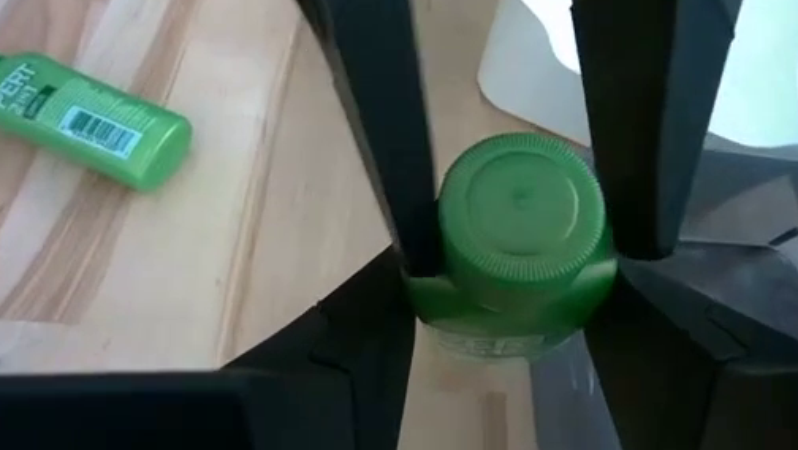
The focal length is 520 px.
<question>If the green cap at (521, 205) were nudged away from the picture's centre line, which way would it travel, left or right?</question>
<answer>Right</answer>
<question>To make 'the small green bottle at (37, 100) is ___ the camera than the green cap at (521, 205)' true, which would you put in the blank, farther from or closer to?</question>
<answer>Farther from</answer>
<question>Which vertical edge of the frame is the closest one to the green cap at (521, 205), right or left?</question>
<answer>Right</answer>
